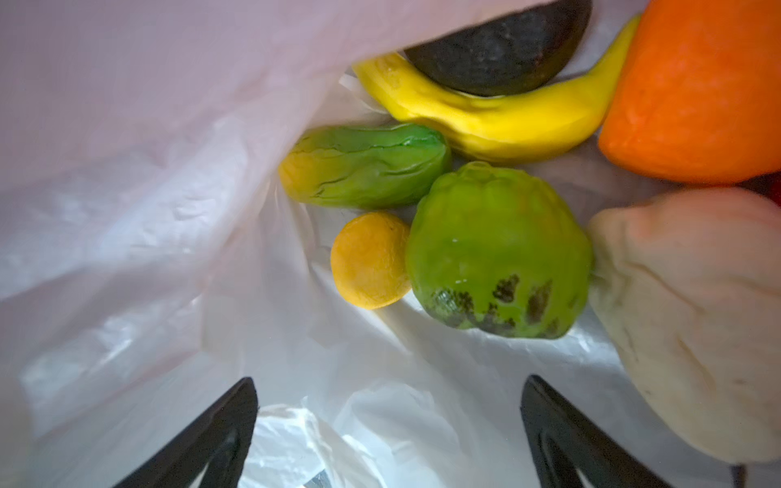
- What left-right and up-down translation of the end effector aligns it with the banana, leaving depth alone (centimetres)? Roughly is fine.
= 7 right / 7 up
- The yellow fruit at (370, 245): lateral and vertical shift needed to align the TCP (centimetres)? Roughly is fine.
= 1 left / 2 up
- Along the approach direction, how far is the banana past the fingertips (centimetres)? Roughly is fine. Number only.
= 8
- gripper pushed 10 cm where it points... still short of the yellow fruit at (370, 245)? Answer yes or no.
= No
